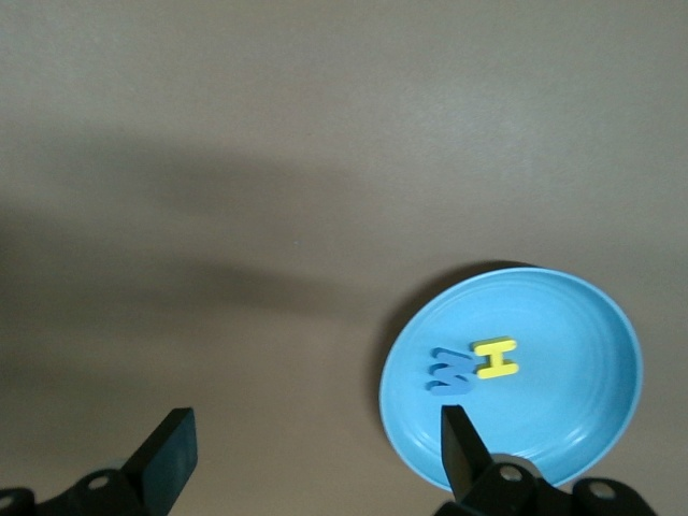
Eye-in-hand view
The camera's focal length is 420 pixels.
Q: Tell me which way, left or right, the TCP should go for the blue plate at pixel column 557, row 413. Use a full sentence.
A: To grasp the blue plate, the jaws have to slide right.
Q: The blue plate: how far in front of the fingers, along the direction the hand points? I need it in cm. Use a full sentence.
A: The fingertips would come level with the blue plate after a forward move of 16.6 cm.
